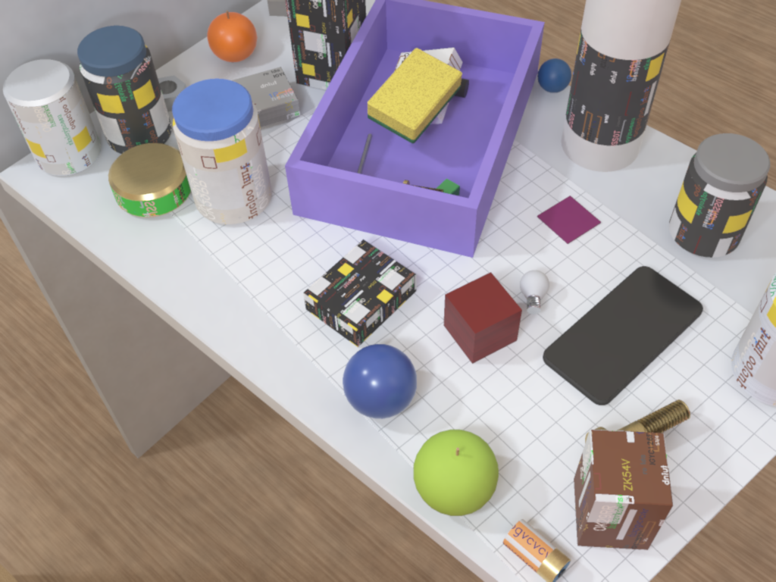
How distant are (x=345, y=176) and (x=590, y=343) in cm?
28.9

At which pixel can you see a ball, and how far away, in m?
[380, 381], 0.774 m

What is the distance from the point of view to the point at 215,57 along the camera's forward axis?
1.134 meters

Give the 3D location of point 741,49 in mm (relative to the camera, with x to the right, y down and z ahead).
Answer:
(871, -595, 2227)

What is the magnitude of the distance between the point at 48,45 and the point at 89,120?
0.315 feet

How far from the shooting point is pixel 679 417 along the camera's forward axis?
791 millimetres

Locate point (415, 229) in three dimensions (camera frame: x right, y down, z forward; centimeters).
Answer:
(2.8, -6.3, 92.5)

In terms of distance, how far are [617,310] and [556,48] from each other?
59.63 inches

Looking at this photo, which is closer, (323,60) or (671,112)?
(323,60)

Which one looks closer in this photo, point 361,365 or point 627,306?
point 361,365

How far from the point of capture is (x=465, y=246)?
0.921 m

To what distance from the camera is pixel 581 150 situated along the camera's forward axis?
0.989 meters

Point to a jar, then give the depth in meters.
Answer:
(123,88), 0.949 meters

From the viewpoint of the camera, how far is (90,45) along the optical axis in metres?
0.948

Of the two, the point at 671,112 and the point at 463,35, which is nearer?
the point at 463,35

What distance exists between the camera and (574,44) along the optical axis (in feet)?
7.396

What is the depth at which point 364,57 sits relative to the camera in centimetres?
104.7

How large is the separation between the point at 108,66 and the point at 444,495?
55.5 cm

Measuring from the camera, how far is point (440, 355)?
0.862 metres
